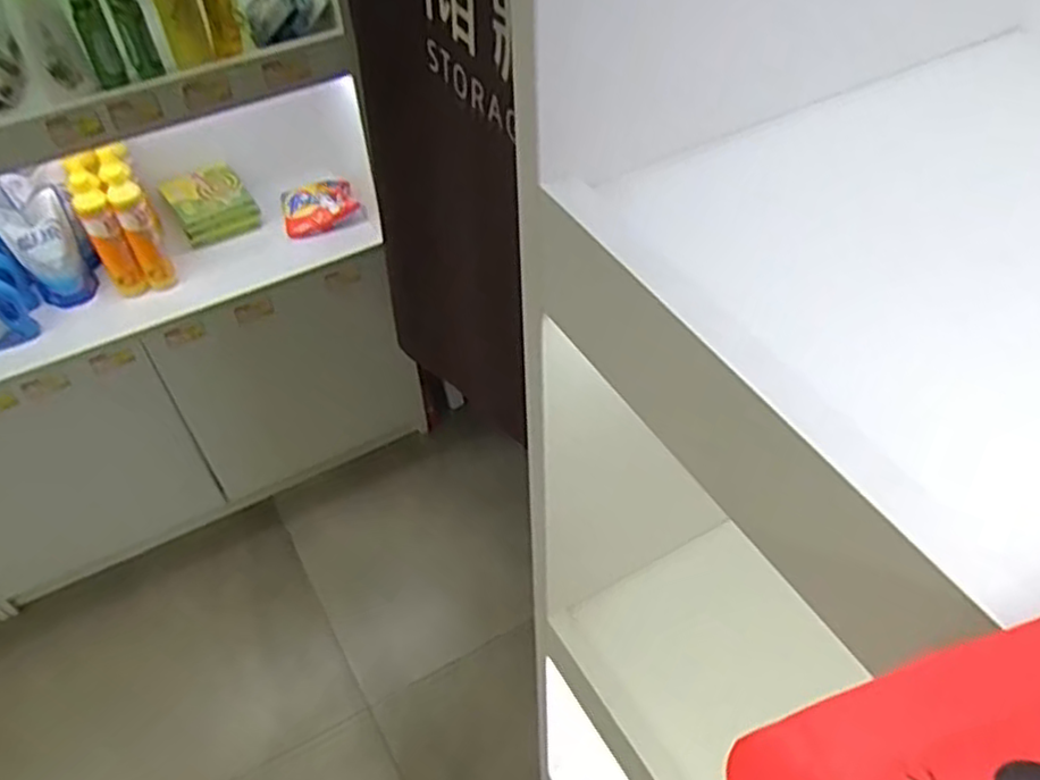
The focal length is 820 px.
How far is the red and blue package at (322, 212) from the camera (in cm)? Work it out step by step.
Edges: (283, 224), (360, 202)
Actual size ≈ 14.3 cm
Apparent size = √((360 − 283)² + (224 − 202)²) = 80 px
Depth = focal length × actual size ÷ apparent size = 820 × 14.3 ÷ 80 = 146.6 cm
